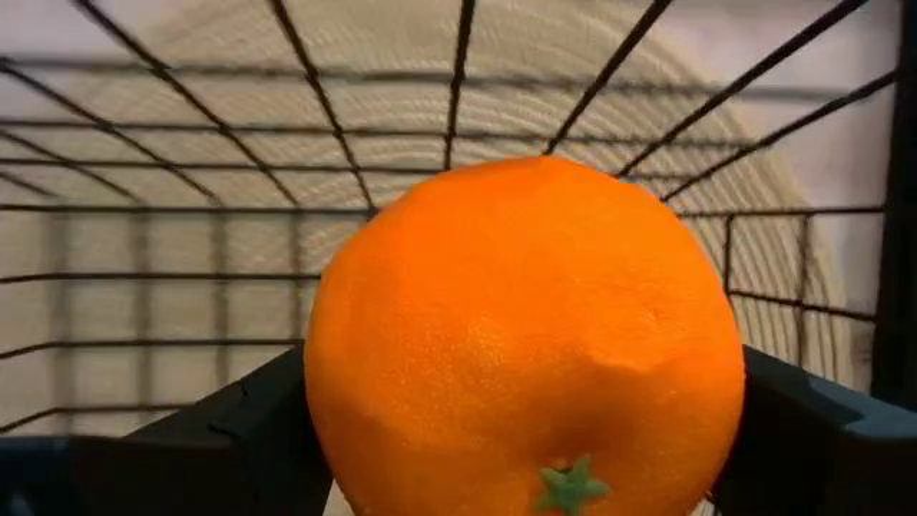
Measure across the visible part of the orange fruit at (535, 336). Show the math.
Physical size ≈ 6.6 cm
Opposite edges: (308, 336), (738, 336)
Size in the image = 738 - 308 = 430 px
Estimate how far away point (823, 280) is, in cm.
19.5
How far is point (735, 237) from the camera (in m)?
0.20
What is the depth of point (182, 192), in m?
0.17
